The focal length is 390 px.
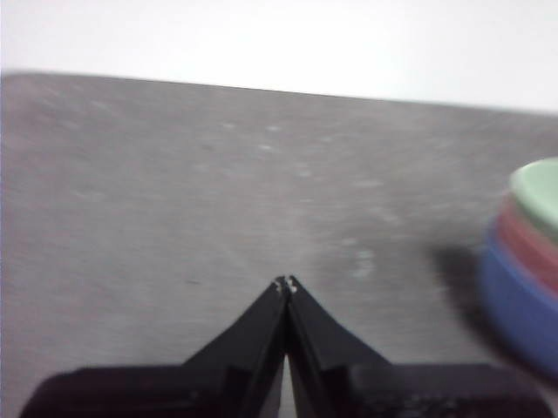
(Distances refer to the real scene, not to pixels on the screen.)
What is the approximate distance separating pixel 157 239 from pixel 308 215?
150 mm

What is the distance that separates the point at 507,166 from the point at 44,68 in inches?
30.13

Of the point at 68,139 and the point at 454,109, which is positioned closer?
the point at 68,139

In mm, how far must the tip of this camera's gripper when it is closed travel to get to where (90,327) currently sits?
184

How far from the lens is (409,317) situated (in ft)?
0.995

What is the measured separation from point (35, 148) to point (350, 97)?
559mm

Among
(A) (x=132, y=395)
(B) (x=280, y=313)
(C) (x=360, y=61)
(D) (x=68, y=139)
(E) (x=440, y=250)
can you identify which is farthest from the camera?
(C) (x=360, y=61)

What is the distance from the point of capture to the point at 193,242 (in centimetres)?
34.4

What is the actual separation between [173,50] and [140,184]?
0.386m

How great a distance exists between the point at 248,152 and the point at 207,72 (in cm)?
29.5

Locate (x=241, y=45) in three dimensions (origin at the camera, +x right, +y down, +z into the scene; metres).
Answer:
(-0.079, -0.295, 0.714)

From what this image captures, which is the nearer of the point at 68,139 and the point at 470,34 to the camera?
the point at 68,139

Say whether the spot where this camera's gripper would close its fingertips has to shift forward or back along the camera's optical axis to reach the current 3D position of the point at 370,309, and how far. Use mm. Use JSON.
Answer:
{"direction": "forward", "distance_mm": 172}

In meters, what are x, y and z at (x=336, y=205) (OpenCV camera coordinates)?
(0.056, -0.004, 0.429)

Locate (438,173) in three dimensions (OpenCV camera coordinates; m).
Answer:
(0.207, -0.049, 0.537)

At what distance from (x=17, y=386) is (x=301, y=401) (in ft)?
0.663

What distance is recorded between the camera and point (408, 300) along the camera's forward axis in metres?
0.320

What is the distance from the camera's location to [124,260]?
1.029ft

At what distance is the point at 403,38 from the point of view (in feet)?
2.461

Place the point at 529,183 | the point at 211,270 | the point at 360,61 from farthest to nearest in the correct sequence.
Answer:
the point at 360,61
the point at 211,270
the point at 529,183

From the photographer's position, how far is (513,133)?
0.722 meters

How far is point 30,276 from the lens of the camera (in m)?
0.288

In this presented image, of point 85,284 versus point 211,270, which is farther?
point 211,270

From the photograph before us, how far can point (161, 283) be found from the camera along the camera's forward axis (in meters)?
0.299

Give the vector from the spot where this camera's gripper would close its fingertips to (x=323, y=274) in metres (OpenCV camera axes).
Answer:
(0.032, 0.028, 0.199)

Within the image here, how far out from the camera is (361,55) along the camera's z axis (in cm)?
75.6

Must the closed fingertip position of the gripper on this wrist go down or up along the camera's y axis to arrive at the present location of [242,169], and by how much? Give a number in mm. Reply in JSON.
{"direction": "up", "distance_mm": 75}
